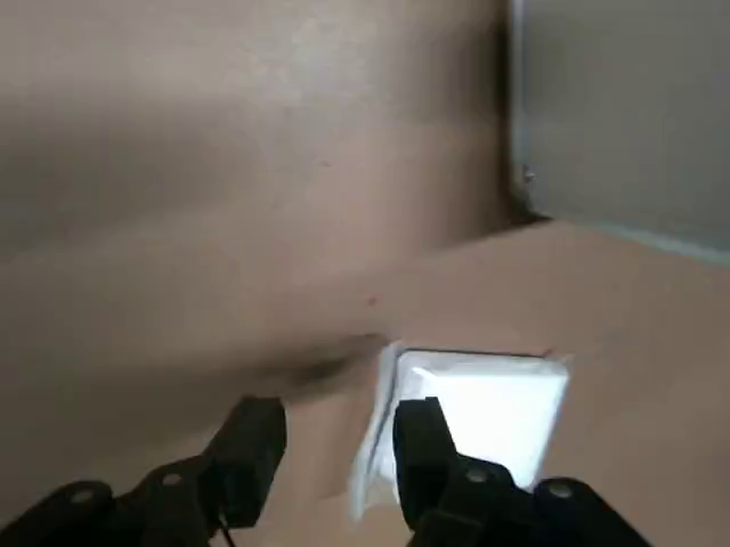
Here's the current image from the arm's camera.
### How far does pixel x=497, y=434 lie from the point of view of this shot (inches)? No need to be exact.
The camera is 9 in from pixel x=497, y=434.

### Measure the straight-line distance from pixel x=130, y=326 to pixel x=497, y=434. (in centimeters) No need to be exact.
18 cm

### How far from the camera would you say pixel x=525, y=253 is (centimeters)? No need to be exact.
Around 22 cm.

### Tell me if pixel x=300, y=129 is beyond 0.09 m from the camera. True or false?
true

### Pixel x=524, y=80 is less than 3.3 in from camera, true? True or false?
false

